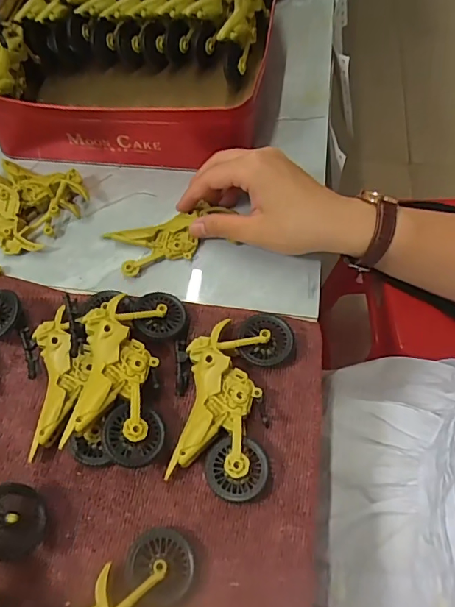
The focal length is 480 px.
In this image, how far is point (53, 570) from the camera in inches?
10.51

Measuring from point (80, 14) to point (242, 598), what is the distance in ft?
1.585

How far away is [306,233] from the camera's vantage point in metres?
0.332

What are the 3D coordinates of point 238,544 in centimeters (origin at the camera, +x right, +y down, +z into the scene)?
(0.6, 13.7, 27.6)

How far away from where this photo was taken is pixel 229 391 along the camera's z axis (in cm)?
30.1

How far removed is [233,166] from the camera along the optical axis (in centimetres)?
33.2

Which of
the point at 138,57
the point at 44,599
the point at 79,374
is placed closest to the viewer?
the point at 44,599

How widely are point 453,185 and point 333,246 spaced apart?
141.5 cm

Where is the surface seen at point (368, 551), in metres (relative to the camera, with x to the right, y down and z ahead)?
(0.098, 0.173, 0.342)

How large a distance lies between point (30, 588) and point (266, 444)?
0.156m

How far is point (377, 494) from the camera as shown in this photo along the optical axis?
1.163 ft

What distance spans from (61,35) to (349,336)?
2.462 feet

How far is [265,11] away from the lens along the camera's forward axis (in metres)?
0.467

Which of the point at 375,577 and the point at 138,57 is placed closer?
the point at 375,577

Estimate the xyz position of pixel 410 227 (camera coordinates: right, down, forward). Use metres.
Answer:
(0.124, -0.052, 0.333)

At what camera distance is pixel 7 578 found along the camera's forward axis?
264 millimetres

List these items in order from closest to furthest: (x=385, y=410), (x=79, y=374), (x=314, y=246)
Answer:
(x=79, y=374) → (x=314, y=246) → (x=385, y=410)

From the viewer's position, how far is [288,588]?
0.870 ft

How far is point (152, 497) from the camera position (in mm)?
287

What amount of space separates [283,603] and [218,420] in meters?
0.102

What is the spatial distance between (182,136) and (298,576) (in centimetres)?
31.5

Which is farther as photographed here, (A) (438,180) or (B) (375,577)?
(A) (438,180)

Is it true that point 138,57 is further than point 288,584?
Yes
